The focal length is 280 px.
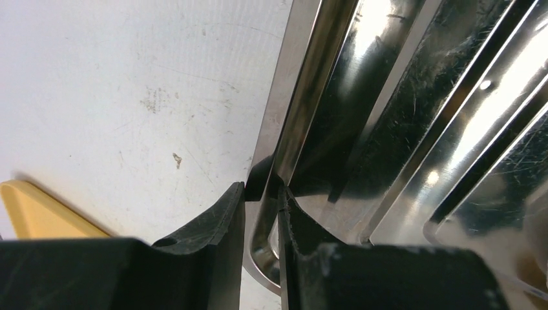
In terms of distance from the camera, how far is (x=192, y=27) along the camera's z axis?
0.127 meters

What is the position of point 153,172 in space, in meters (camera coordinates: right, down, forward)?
(-0.081, 0.010, 0.191)

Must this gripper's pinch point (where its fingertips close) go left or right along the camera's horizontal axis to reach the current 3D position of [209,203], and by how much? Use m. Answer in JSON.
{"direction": "left", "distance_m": 0.036}

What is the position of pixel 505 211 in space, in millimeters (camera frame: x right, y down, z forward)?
(88, 20, 105)

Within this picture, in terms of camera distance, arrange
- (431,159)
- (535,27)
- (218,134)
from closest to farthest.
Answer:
(535,27) → (431,159) → (218,134)

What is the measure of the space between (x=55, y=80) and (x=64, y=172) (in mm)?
91

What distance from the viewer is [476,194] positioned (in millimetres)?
107

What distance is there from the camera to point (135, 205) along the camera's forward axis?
22.0 cm

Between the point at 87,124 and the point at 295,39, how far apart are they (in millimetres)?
165

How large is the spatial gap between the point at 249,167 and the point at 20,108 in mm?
206

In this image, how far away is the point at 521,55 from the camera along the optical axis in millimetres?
85

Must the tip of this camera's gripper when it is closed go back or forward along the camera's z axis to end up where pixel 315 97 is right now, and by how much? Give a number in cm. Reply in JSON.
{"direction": "back", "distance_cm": 3.0}

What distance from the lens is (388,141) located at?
11.4 cm

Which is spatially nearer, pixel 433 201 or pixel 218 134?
pixel 433 201

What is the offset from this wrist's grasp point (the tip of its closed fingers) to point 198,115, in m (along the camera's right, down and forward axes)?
(-0.035, -0.040, 0.001)

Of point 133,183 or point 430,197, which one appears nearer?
point 430,197

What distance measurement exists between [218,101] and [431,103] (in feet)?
0.310

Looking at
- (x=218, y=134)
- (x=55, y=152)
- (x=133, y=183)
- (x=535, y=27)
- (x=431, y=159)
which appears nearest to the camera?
(x=535, y=27)

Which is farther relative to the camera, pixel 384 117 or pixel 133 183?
pixel 133 183

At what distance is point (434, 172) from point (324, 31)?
0.070m

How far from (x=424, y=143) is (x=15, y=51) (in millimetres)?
257

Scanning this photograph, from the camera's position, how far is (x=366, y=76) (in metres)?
0.107

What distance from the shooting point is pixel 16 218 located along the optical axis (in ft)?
1.049

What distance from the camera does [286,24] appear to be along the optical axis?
4.33 inches

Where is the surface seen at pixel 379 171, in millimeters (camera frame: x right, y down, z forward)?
(47, 6, 122)

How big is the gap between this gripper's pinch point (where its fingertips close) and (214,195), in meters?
0.041

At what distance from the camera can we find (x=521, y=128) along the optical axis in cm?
9.2
